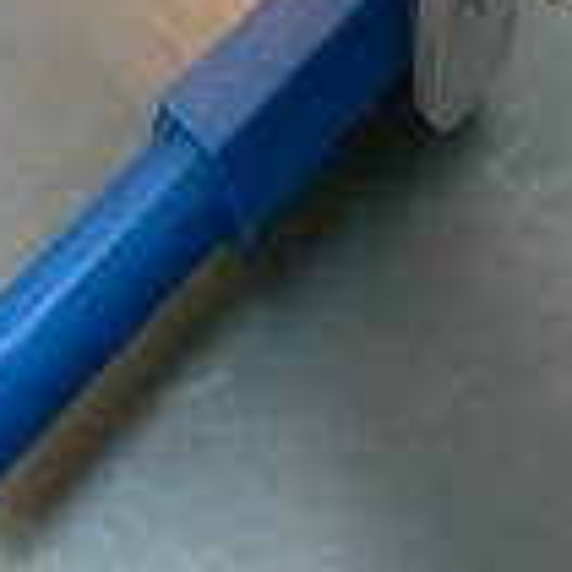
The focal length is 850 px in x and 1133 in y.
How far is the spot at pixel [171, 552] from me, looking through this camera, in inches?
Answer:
about 4.8 inches
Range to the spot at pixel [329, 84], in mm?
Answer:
about 136 millimetres
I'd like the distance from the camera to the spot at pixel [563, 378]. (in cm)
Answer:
about 12.8 centimetres
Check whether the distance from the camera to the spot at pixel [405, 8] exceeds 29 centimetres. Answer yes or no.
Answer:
no
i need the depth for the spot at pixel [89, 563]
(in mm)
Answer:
about 123 millimetres
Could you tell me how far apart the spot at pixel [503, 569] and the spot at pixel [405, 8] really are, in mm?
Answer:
about 69 millimetres
